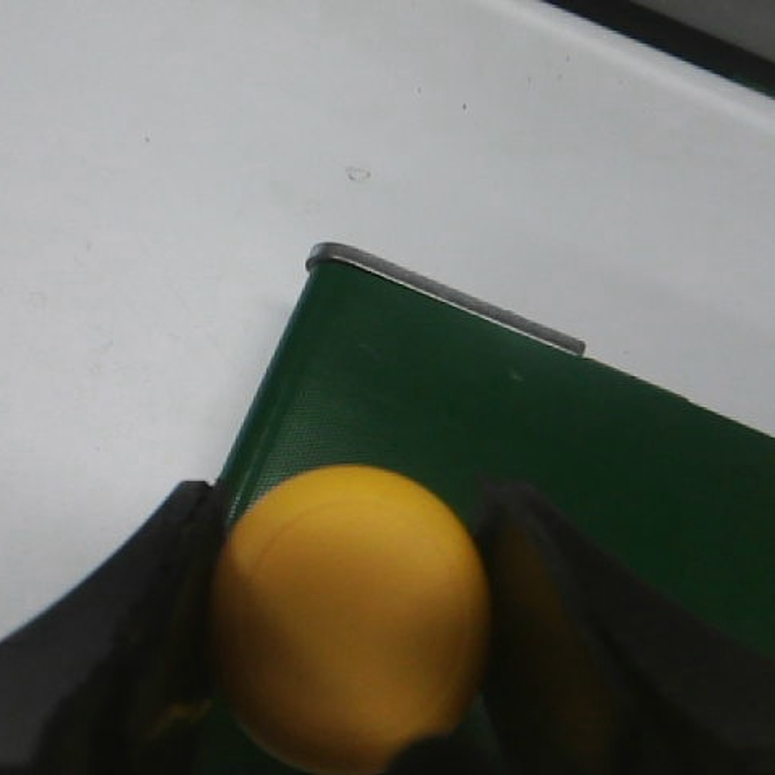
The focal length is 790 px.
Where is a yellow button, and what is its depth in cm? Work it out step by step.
Pixel: (351, 593)
Opposite edges: (212, 620), (488, 620)
Apparent size = 488 - 212 = 276 px
Physical size: about 3.6 cm
Depth = focal length * physical size / apparent size = 790 * 3.6 / 276 = 10.3 cm
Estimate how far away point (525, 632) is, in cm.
9.8
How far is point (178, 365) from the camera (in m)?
0.28
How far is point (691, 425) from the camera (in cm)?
21.9
